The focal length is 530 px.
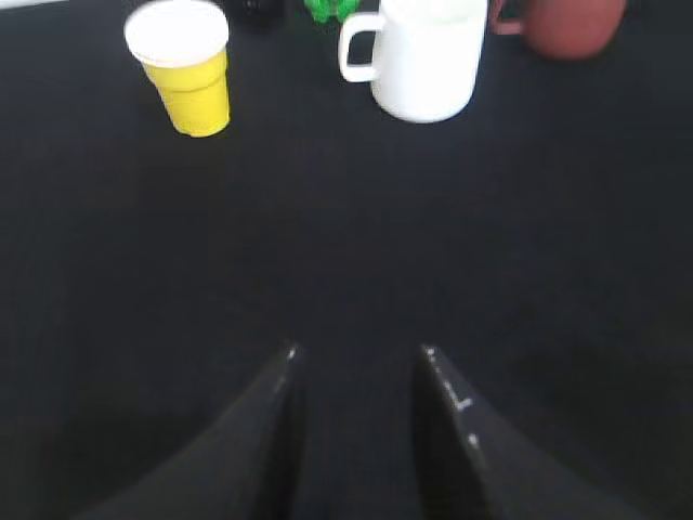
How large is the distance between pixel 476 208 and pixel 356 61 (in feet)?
0.639

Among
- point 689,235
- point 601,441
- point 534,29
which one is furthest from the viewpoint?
point 534,29

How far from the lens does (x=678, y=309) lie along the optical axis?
35.0 centimetres

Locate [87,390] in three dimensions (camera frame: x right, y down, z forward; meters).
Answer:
(-0.153, 0.087, 0.316)

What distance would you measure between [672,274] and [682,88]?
206mm

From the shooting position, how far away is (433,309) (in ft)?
1.141

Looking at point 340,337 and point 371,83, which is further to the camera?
point 371,83

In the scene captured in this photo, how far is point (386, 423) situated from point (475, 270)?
122mm

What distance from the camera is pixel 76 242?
378 mm

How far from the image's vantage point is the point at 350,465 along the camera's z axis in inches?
11.54

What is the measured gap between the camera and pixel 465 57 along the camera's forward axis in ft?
1.362

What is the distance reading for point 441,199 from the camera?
0.400 meters

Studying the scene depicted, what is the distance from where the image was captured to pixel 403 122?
1.470 ft

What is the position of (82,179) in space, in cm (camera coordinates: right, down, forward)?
(-20.2, -4.8, 41.1)

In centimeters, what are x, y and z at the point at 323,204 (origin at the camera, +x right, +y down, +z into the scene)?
(-1.7, -2.9, 39.8)

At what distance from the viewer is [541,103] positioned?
1.515 feet

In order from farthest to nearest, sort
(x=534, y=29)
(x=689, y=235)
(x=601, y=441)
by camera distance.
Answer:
(x=534, y=29)
(x=689, y=235)
(x=601, y=441)

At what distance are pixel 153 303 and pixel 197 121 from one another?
0.157 meters

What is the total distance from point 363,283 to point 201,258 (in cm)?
11.3

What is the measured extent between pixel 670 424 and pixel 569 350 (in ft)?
0.214

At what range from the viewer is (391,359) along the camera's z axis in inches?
12.90

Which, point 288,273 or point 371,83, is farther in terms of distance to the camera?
point 371,83

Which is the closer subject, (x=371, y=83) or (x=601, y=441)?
(x=601, y=441)
